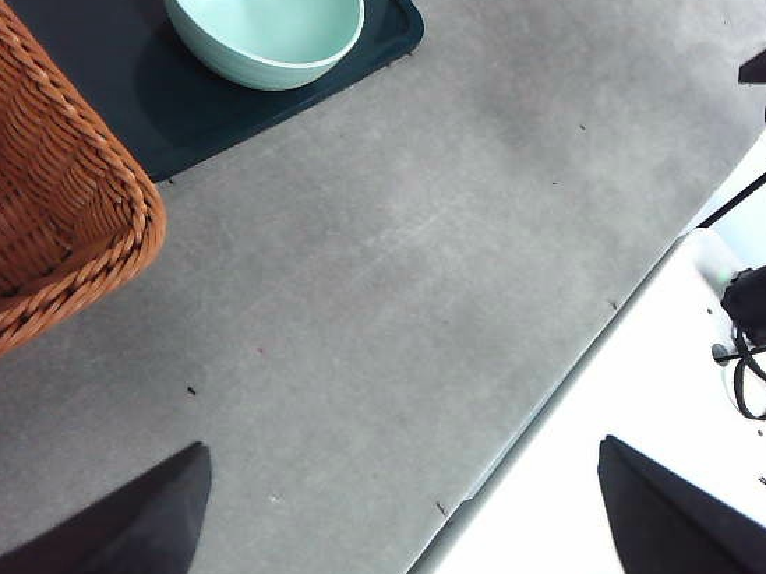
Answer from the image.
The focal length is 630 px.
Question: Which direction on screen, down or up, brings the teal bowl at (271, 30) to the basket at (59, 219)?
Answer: Down.

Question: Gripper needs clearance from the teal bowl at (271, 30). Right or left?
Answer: Right.

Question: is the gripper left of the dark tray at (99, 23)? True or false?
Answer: False.

